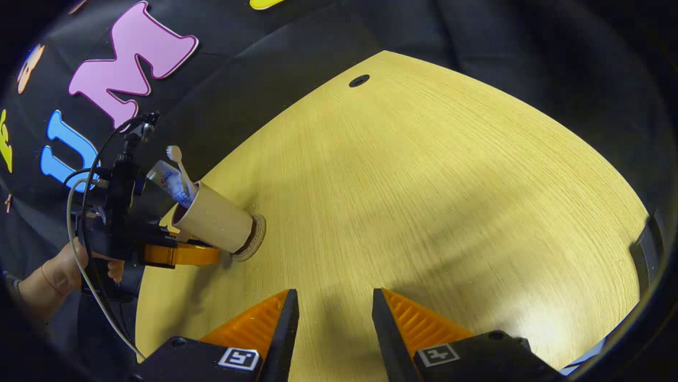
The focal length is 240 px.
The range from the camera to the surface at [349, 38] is 51.1 cm.
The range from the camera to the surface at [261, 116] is 62.8 cm.
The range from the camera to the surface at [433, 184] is 22.6 cm.
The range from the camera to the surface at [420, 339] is 8.4 cm.
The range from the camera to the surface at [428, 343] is 7.9 cm.
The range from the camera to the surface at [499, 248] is 15.1 cm.
